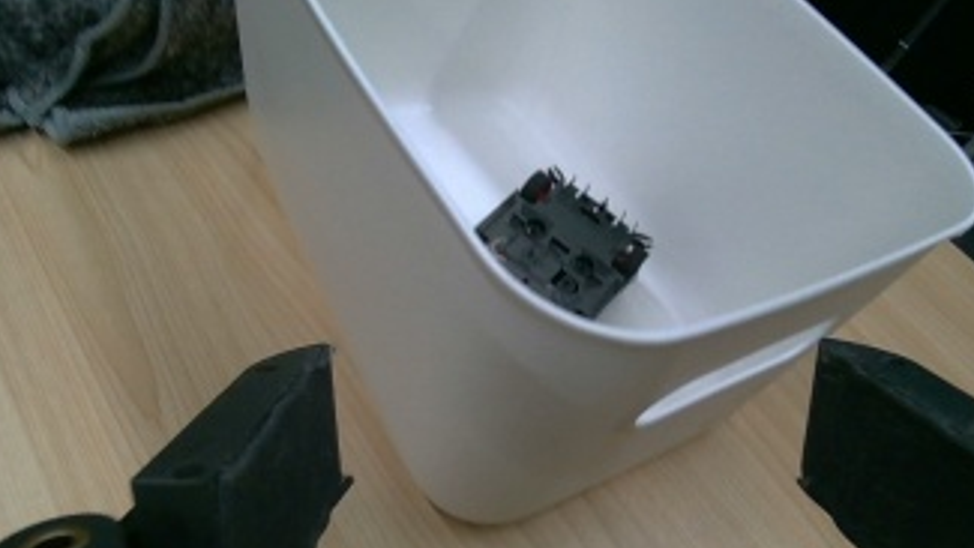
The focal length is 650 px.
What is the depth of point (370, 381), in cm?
25.8
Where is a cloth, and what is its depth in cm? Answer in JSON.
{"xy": [46, 49], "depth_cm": 29.6}
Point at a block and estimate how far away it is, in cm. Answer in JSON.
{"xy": [567, 244], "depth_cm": 29.7}
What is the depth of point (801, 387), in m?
0.340
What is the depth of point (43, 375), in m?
0.243
